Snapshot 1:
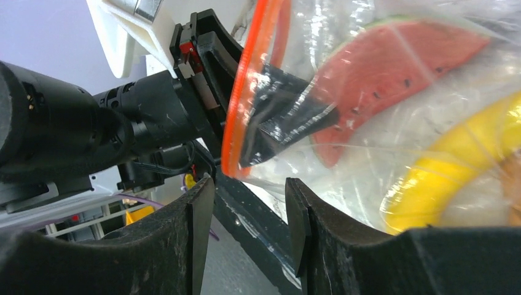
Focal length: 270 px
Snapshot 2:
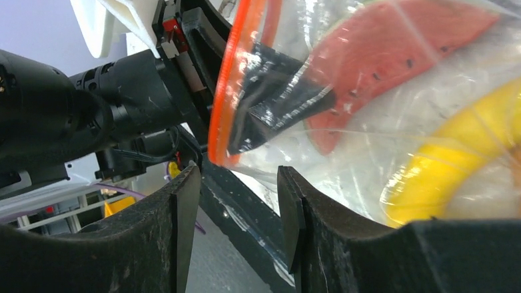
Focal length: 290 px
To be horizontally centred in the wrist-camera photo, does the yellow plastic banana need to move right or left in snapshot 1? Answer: left
